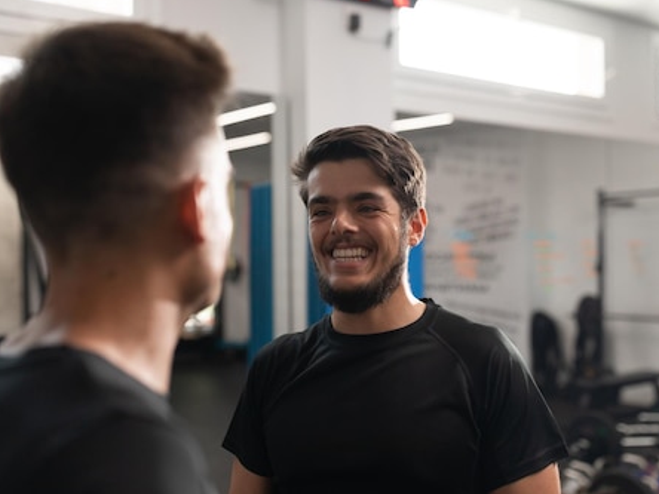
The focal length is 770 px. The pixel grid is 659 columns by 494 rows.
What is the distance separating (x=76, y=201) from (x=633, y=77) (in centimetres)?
391

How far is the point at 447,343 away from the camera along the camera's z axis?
1.16m

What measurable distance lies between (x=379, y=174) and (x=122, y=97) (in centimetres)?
71

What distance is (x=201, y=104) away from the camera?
579mm

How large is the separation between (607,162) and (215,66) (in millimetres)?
5257

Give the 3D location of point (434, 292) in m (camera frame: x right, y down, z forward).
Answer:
(0.70, 0.31, 5.10)

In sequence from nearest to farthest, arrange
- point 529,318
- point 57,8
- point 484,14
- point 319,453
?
point 319,453 < point 57,8 < point 484,14 < point 529,318

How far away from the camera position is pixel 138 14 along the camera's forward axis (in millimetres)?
2304

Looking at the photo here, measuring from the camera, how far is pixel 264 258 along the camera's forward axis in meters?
2.76

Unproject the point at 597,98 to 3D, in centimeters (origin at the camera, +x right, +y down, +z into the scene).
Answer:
(131, -73, 374)

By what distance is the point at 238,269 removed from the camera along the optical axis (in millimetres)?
6909

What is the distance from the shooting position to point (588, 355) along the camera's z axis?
5.26 m

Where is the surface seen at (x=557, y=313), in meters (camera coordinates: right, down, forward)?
(1.68, 0.49, 5.62)

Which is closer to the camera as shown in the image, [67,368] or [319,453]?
[67,368]

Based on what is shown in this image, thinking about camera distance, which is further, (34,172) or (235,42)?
(235,42)

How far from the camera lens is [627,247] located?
530 centimetres

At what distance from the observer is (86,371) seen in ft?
1.68

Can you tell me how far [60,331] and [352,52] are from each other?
232 centimetres

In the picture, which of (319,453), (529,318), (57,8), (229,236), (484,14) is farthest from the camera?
(529,318)

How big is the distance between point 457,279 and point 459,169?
28.7 inches

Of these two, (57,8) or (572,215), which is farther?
(572,215)

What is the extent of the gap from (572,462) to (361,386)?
8.21ft

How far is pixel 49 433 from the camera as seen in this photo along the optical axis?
0.48 meters
